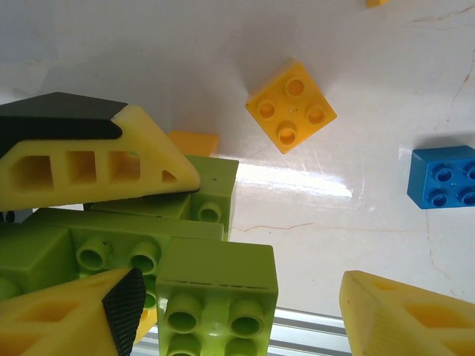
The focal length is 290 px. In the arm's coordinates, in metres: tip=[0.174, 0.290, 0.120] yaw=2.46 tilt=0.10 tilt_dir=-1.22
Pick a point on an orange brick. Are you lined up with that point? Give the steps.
Orange brick: at (291, 106)
Where the gripper would land: (240, 282)
Offset right in the picture ~ 0.017 m
Offset up in the picture ~ 0.045 m
Picture right, in the arm's axes = (cos(yaw), sin(yaw)) = (cos(2.46), sin(2.46)) = (-0.777, 0.630)
Picture up, in the arm's axes = (-sin(yaw), cos(yaw)) = (-0.630, -0.777)
Move = offset right * picture right + offset up * picture up = 0.017 * (-0.777, 0.630) + 0.045 * (-0.630, -0.777) = (-0.042, -0.024) m
New position = tip + move = (0.174, 0.290) + (-0.042, -0.024) = (0.132, 0.266) m
Distance to move = sqrt((-0.042)**2 + (-0.024)**2) = 0.048 m
Lined up (within 0.02 m)? 0.048 >= 0.02, so no
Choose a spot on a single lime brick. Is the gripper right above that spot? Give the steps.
Single lime brick: at (216, 293)
Where the gripper would land: (240, 282)
Offset right in the picture ~ -0.005 m
Offset up in the picture ~ 0.011 m, ignoring height (the point only appears below the landing spot because of the viewpoint)
Picture right, in the arm's axes = (cos(yaw), sin(yaw)) = (cos(2.46), sin(2.46)) = (-0.777, 0.630)
Picture up, in the arm's axes = (-sin(yaw), cos(yaw)) = (-0.630, -0.777)
Move = offset right * picture right + offset up * picture up = -0.005 * (-0.777, 0.630) + 0.011 * (-0.630, -0.777) = (-0.003, -0.012) m
New position = tip + move = (0.174, 0.290) + (-0.003, -0.012) = (0.171, 0.278) m
Distance to move = sqrt((-0.003)**2 + (-0.012)**2) = 0.012 m
Lined up (within 0.02 m)? 0.012 < 0.02, so yes
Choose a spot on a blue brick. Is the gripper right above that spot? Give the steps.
Blue brick: at (444, 177)
Where the gripper would land: (240, 282)
Offset right in the picture ~ 0.107 m
Offset up in the picture ~ 0.004 m
Picture right, in the arm's axes = (cos(yaw), sin(yaw)) = (cos(2.46), sin(2.46)) = (-0.777, 0.630)
Picture up, in the arm's axes = (-sin(yaw), cos(yaw)) = (-0.630, -0.777)
Move = offset right * picture right + offset up * picture up = 0.107 * (-0.777, 0.630) + 0.004 * (-0.630, -0.777) = (-0.086, 0.064) m
New position = tip + move = (0.174, 0.290) + (-0.086, 0.064) = (0.088, 0.354) m
Distance to move = sqrt((-0.086)**2 + 0.064**2) = 0.107 m
Lined up (within 0.02 m)? 0.107 >= 0.02, so no
